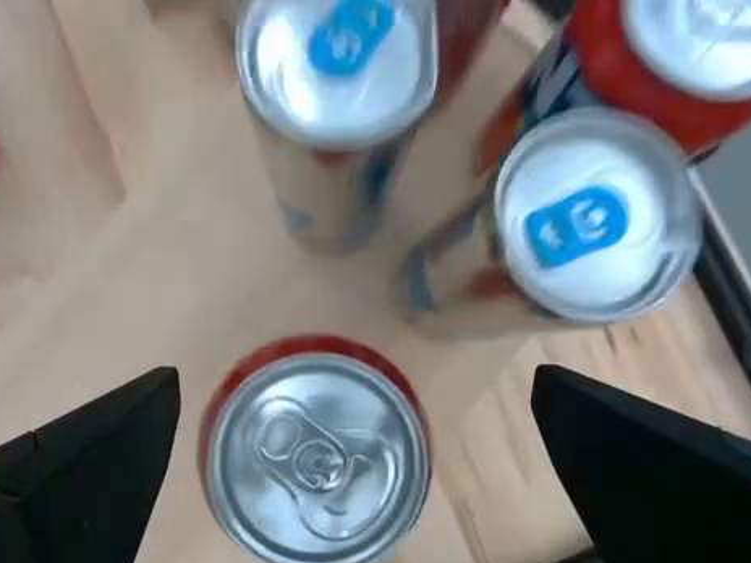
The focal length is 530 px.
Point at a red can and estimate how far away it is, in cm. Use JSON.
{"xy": [314, 457], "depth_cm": 12.9}
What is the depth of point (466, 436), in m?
0.392
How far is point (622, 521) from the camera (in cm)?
8.1
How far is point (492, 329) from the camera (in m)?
0.170
